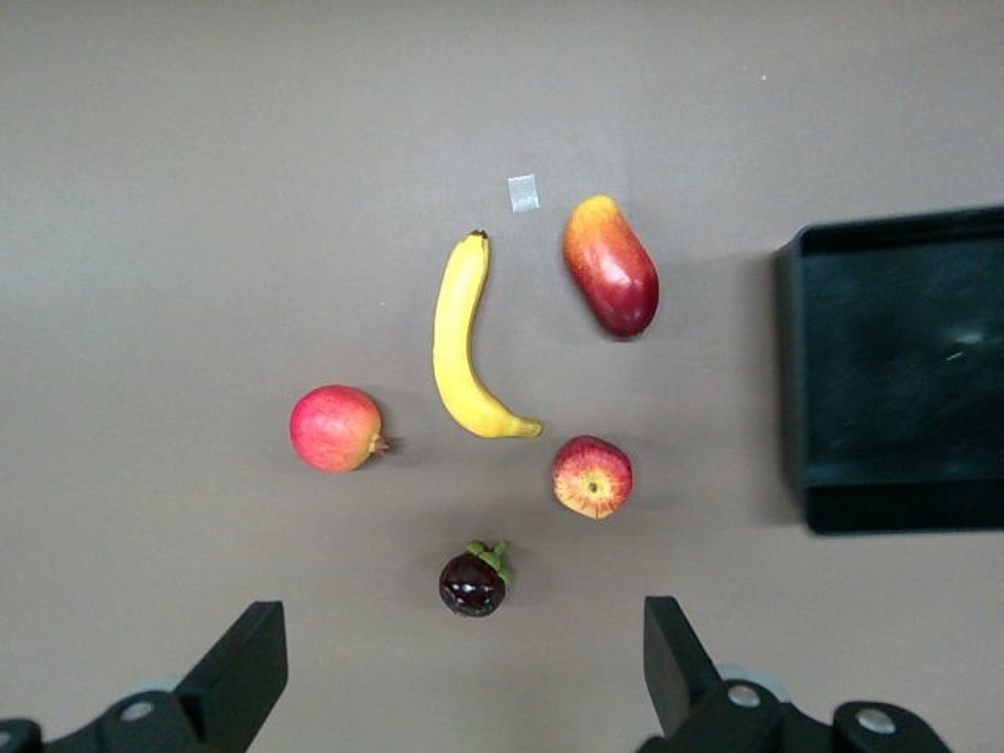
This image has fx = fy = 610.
Quick check: is the apple too wide for fingers that open to 3.7 inches?
no
To place the apple at the banana, would a person move it down or up in the picture?
up
From what you can see on screen, is the banana up or down from the fruits?
up
